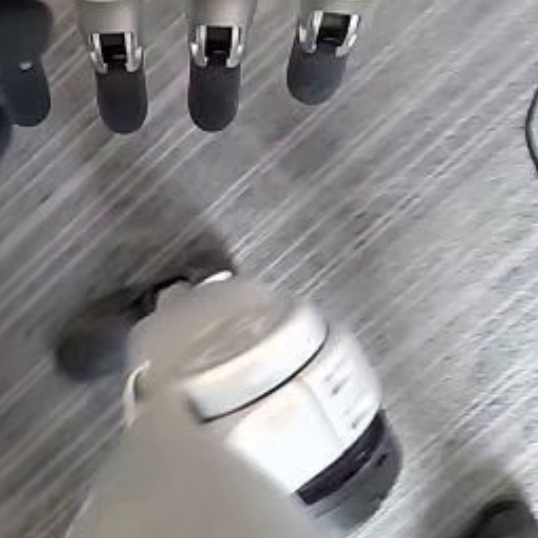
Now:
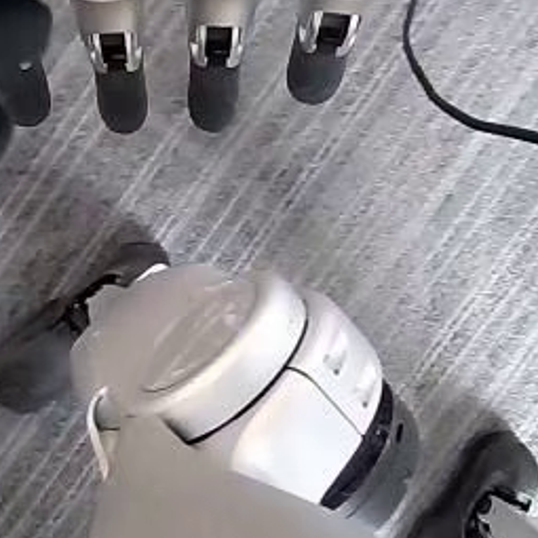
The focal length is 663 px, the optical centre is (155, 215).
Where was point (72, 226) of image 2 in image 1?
[159, 224]
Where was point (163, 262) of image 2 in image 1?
[228, 272]
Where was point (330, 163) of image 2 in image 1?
[407, 215]
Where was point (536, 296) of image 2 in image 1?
out of view
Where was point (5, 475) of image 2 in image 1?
[52, 435]
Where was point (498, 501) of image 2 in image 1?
out of view
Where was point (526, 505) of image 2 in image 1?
out of view
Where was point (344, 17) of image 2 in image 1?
on the gripper
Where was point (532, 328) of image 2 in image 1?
out of view
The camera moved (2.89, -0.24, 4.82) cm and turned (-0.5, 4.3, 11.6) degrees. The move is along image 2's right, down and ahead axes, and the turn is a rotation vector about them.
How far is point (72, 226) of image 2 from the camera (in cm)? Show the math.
Same point in image 1: (159, 224)
Lens distortion: small
Without the rotation = (159, 224) rotated by (0.5, -4.3, -11.6) degrees = (111, 222)
Parallax in x = 111 - 72 = 39 px
Pixels from centre = 111 - 155 = -44 px
Depth = (focal length * move right - pixels from centre * move ahead) / parallax = (663 * 2.89 - (-44) * 4.82) / 39 = (1916.07 - (-212.08)) / 39 = 2128.15 / 39 = 54.6 cm
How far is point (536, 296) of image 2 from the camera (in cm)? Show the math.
Same point in image 1: out of view, so can't triangulate
Depth ≈ 58.9 cm
